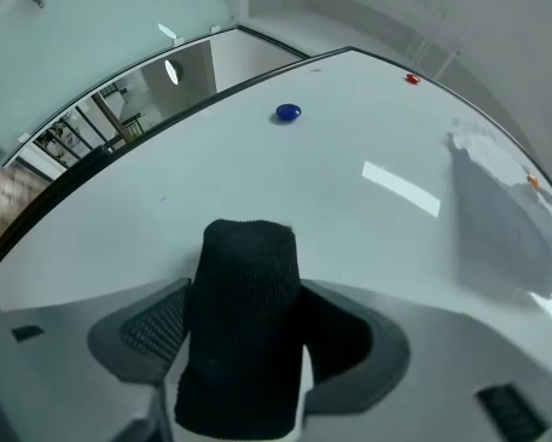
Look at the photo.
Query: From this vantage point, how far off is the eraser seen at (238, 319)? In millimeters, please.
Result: 84 millimeters.
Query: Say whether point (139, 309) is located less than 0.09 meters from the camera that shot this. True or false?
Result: True.
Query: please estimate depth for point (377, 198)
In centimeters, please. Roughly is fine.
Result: 13 centimeters.
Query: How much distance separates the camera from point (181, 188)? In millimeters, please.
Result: 125 millimeters.
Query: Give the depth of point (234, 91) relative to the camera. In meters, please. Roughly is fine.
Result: 0.18 meters.
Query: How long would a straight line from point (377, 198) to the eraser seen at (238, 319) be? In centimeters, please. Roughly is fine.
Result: 12 centimeters.
